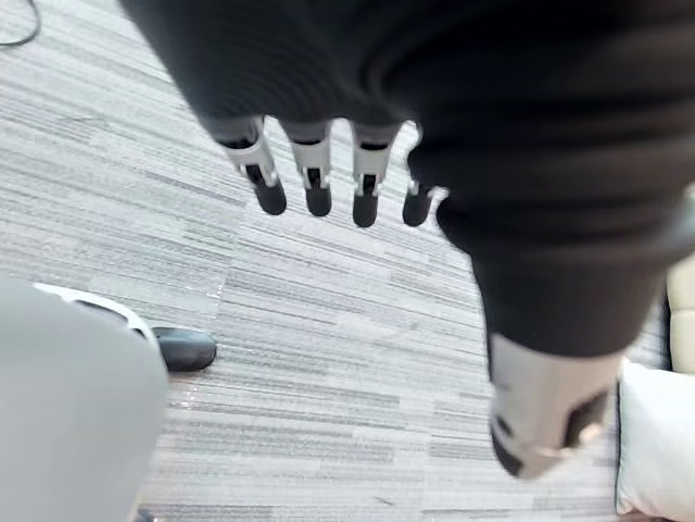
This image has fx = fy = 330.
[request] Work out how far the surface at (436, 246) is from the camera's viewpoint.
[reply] Around 0.721 meters
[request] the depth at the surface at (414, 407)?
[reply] Around 0.645 meters
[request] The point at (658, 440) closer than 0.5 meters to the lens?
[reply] Nope
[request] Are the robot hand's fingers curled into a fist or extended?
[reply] Extended
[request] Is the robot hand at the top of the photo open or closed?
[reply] The hand is open, with its fingers extended.
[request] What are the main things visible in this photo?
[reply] Robot hand, striped grey floor, white pillow-like object, rounded pale object, dark cable
